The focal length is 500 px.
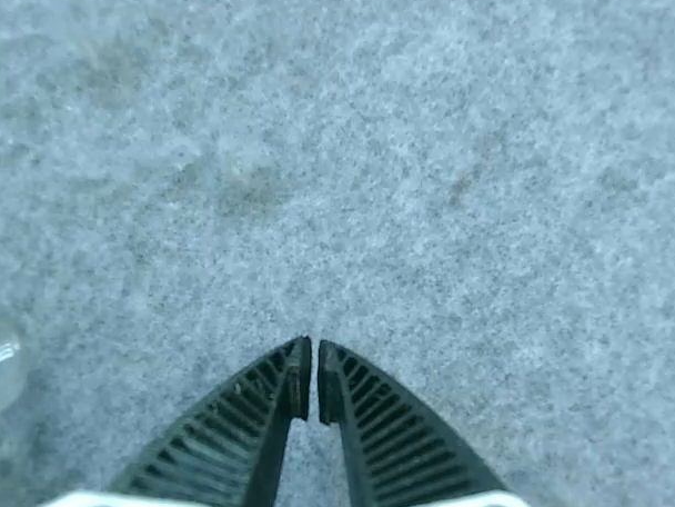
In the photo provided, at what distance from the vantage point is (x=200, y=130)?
148mm

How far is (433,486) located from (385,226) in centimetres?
7.6

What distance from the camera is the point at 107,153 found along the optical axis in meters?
0.149

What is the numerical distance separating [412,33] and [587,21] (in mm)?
51

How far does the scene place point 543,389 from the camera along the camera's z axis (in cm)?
13.1

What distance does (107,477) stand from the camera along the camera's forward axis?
136 millimetres

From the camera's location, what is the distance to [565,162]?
14.0cm

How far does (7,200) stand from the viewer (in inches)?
5.89

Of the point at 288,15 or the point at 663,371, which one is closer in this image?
the point at 663,371

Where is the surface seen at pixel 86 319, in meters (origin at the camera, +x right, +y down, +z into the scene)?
(-0.071, 0.019, 0.143)

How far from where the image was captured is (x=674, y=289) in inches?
5.22

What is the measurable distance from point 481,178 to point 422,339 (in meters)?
0.048

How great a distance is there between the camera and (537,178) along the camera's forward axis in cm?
14.0

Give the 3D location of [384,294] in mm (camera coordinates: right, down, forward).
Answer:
(13, 11, 138)

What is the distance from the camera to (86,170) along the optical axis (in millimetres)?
149

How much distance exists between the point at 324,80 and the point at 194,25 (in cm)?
4.3

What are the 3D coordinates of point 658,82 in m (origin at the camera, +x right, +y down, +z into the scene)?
(0.092, -0.049, 0.141)

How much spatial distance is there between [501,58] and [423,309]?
0.251 feet

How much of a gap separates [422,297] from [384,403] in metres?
0.043
